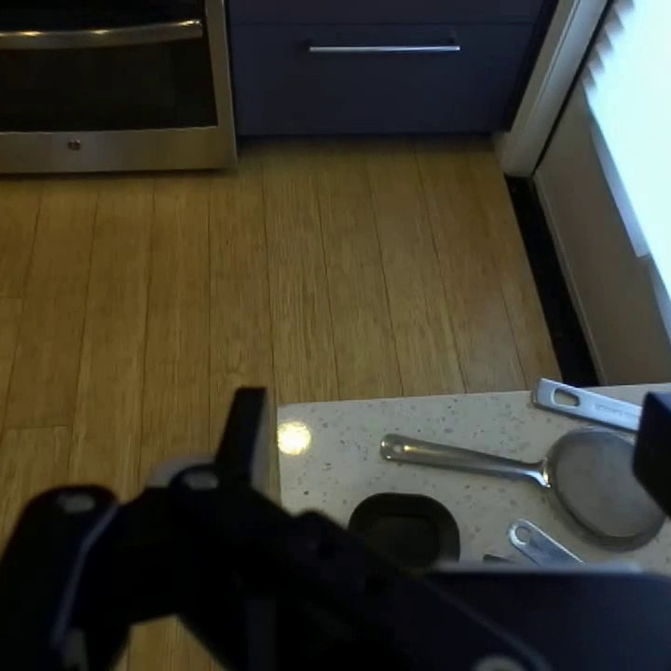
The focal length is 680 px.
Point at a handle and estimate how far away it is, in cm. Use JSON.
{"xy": [405, 450], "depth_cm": 42.6}
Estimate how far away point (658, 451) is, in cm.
15.1
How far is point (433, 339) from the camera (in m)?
1.535
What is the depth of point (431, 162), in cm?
180.5
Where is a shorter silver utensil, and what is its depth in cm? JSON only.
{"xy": [529, 539], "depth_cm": 39.9}
